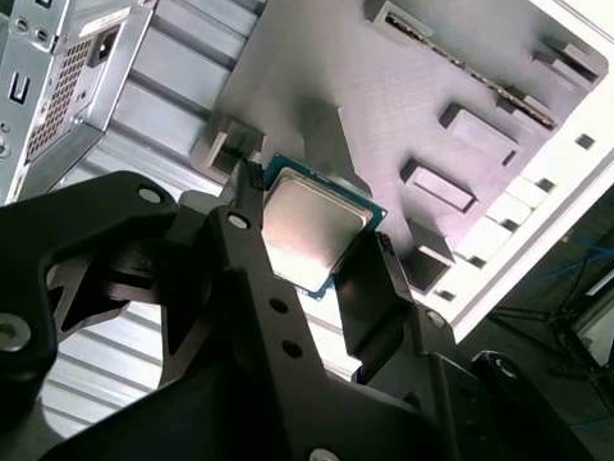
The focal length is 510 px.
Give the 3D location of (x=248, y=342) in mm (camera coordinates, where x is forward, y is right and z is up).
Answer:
(83, -10, -19)

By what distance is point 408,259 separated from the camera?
1.377 feet

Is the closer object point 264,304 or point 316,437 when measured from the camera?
point 316,437

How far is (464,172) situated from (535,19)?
0.350ft

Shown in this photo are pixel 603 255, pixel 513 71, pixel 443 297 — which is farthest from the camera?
pixel 603 255

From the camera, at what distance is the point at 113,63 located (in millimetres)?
332

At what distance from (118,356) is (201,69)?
11.05 inches

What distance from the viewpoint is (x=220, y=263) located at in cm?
9.8

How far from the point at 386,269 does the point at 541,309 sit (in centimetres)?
153.9

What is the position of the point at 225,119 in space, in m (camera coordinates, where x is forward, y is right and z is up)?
(0.352, -0.057, 0.077)

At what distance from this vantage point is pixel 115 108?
0.35 metres

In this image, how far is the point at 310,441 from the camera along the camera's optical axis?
0.07 metres

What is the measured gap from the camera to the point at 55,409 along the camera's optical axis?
0.50 meters

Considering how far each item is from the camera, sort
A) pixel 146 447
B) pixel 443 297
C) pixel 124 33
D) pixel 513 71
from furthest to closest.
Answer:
pixel 443 297, pixel 513 71, pixel 124 33, pixel 146 447

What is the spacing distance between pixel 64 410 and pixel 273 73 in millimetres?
401

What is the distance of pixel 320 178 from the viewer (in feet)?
0.50

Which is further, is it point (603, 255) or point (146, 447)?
point (603, 255)

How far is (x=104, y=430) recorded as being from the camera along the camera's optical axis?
6.1 cm

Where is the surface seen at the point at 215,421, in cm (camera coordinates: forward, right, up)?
(7.0, -1.3, -2.7)

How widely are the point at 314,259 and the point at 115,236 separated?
0.246 feet

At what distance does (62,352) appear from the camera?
0.46m

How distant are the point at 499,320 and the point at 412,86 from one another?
1.25 m

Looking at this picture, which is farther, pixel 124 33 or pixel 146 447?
pixel 124 33
